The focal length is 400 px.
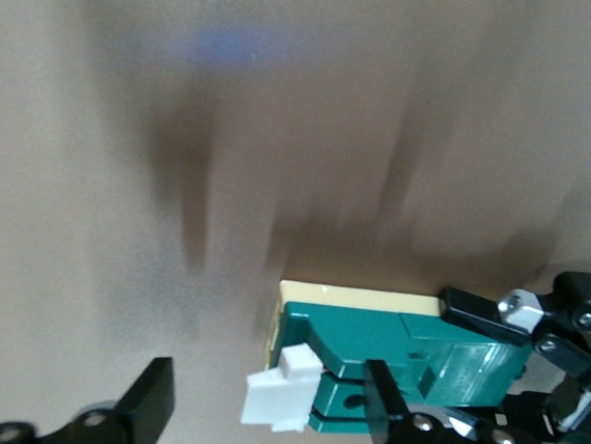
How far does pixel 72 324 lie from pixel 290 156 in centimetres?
12.2

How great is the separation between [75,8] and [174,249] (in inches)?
3.54

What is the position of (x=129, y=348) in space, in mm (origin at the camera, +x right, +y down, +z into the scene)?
(-78, 59, 186)

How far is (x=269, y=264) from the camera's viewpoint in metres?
0.174

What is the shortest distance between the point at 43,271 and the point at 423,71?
0.169 m

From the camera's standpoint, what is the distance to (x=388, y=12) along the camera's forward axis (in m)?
0.136

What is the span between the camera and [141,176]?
0.151m

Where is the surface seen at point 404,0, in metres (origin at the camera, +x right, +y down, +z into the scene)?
(0.037, -0.074, 0.135)

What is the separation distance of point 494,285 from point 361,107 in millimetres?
113

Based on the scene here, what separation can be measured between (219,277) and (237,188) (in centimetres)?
4.2

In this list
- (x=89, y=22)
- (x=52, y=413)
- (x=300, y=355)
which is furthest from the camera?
(x=52, y=413)

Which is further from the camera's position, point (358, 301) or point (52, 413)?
point (52, 413)

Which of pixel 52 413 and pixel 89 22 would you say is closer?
pixel 89 22

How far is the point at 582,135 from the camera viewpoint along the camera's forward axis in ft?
0.538

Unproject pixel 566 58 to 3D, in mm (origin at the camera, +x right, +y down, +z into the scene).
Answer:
(102, -61, 150)

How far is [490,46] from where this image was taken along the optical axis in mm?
144

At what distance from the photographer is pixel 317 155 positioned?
0.509ft

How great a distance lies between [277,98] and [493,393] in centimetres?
16.8

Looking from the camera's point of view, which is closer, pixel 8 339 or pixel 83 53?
pixel 83 53

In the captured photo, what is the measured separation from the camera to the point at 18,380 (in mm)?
187

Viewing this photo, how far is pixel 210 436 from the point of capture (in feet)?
0.720

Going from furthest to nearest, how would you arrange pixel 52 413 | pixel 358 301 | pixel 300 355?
pixel 52 413 > pixel 358 301 > pixel 300 355

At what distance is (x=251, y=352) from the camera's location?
196 mm
